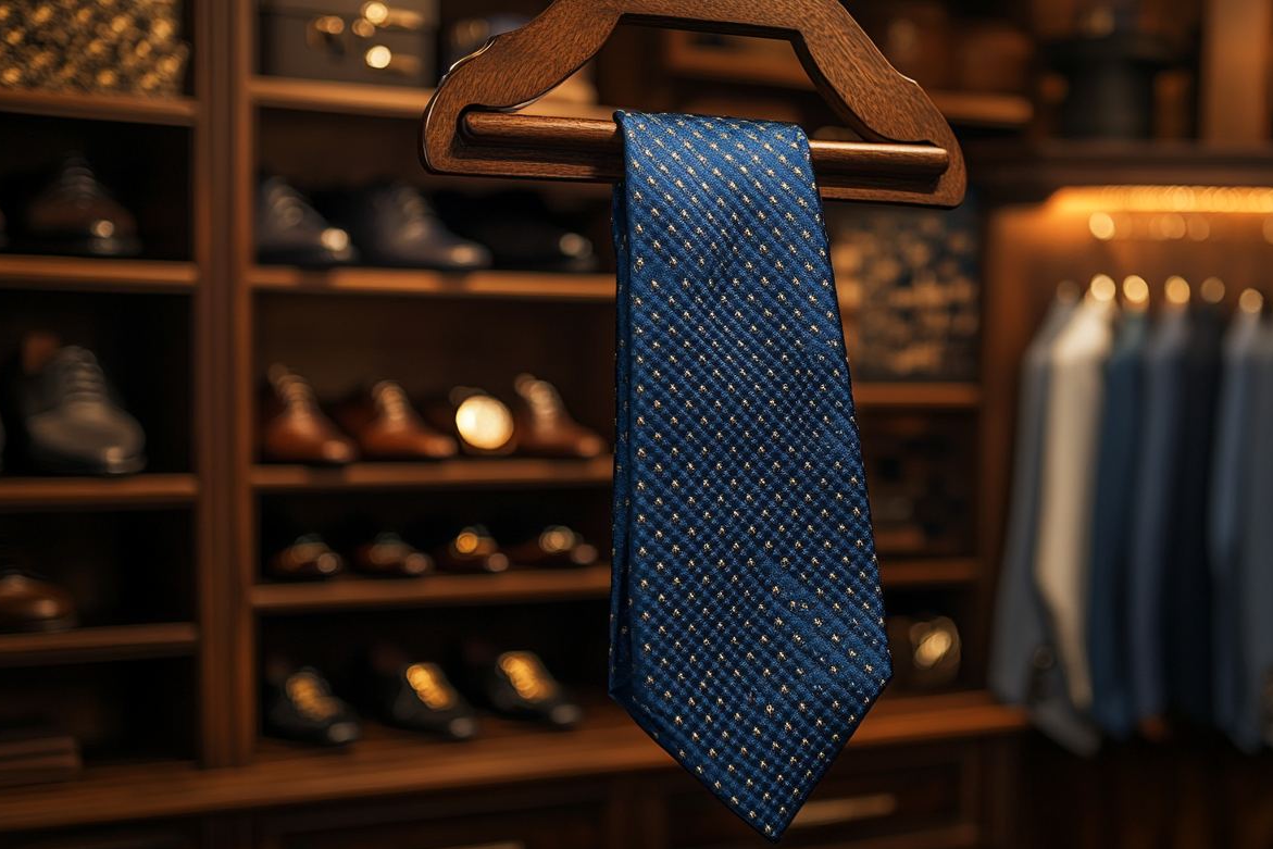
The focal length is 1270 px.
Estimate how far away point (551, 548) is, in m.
2.129
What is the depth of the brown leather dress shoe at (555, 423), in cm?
210.9
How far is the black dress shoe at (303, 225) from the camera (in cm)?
191.9
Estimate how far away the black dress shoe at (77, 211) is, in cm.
179.6
